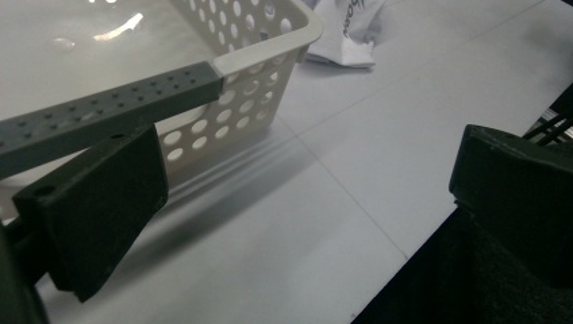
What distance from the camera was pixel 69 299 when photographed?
0.132 metres

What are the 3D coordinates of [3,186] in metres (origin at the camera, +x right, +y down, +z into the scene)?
(-0.100, 0.009, 0.103)

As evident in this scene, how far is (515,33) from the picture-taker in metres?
0.380

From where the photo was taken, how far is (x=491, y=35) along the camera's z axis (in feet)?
1.190

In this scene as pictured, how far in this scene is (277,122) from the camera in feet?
0.703

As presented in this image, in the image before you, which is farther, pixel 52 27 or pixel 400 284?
pixel 52 27

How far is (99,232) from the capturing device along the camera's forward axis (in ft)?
0.208

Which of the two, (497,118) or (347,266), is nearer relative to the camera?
(347,266)

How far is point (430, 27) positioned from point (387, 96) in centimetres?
15.3

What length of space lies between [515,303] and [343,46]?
226 millimetres

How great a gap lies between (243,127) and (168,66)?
8.7 cm

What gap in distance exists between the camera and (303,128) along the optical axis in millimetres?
216

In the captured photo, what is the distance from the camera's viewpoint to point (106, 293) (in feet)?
0.446

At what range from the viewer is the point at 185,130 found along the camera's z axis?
0.474ft

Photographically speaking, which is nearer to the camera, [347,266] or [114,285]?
[114,285]

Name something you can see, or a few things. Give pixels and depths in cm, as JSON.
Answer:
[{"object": "garment", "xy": [345, 37], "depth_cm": 27.5}]

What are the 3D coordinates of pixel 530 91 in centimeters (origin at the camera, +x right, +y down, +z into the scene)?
(26.3, -7.7, 31.3)

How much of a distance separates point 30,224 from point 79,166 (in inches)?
0.57
